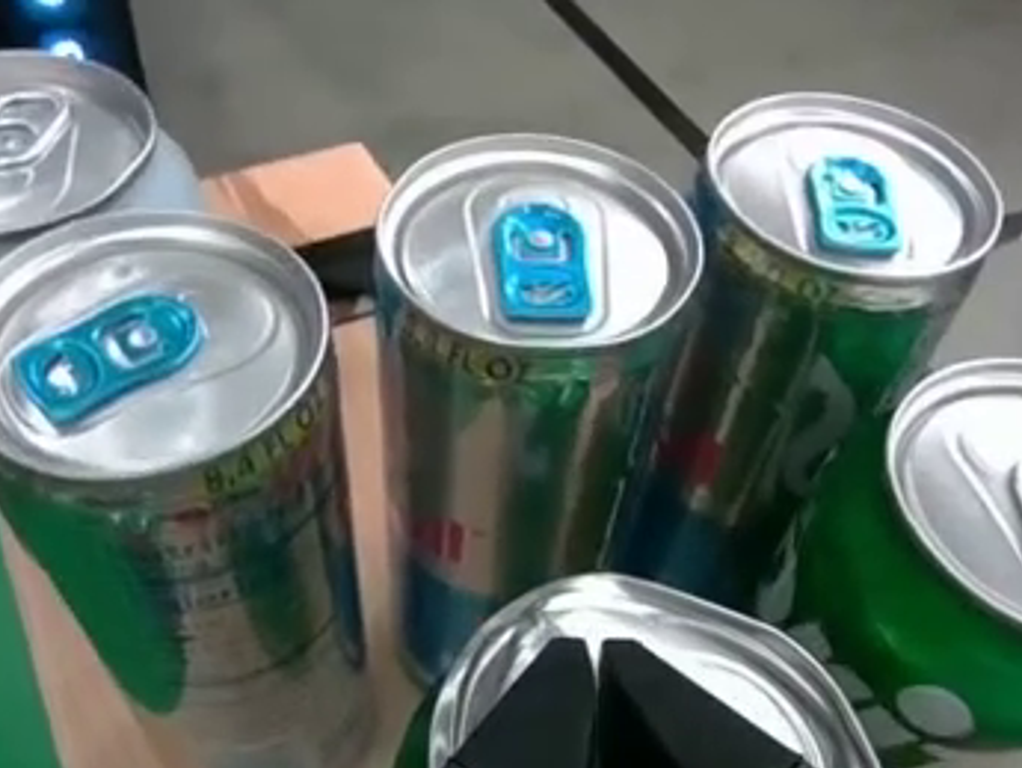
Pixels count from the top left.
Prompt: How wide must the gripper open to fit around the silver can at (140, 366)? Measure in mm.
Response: About 48 millimeters.

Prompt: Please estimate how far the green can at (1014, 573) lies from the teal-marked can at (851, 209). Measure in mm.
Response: About 67 millimeters.

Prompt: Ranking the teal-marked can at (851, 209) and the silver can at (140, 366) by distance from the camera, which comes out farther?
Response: The teal-marked can.

